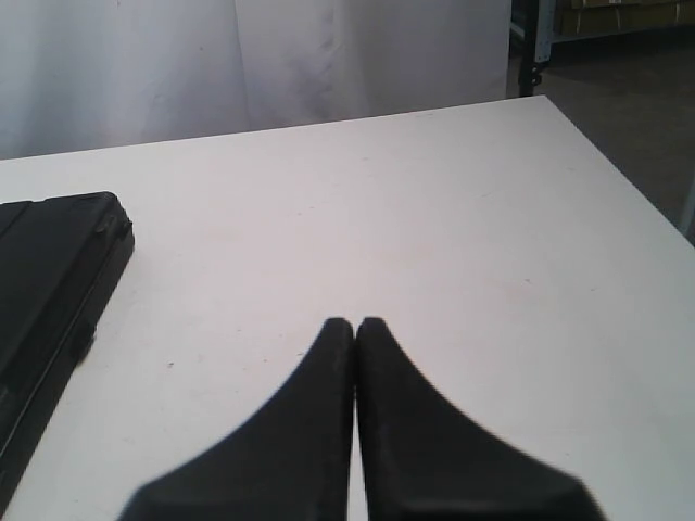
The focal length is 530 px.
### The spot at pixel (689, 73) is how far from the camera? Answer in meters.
2.443 meters.

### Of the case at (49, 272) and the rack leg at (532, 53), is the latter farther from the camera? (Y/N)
Y.

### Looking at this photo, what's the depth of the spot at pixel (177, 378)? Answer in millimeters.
352 millimeters.

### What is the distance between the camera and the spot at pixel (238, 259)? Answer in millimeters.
451 millimeters.

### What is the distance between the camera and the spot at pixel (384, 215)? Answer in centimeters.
48.3 centimeters.

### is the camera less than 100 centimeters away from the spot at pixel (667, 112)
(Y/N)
N.

